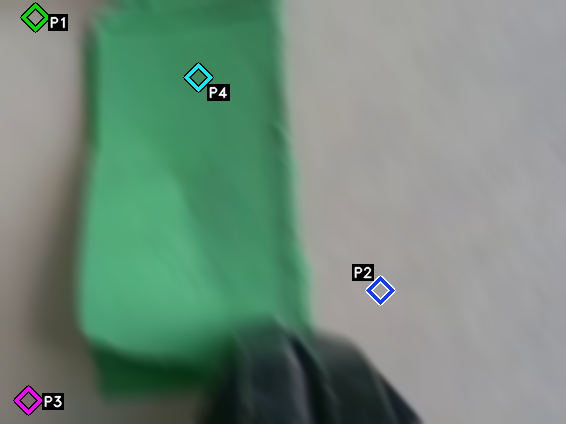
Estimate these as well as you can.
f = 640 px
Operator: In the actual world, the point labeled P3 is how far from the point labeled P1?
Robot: I'd say 7.9 cm.
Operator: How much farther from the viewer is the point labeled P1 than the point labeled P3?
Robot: Roughly 3.5 cm.
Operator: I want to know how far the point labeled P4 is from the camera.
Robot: Roughly 12.7 cm.
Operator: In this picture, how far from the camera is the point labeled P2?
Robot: 11.0 cm or so.
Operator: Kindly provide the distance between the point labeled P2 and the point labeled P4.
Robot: Estimated: 5.5 cm.
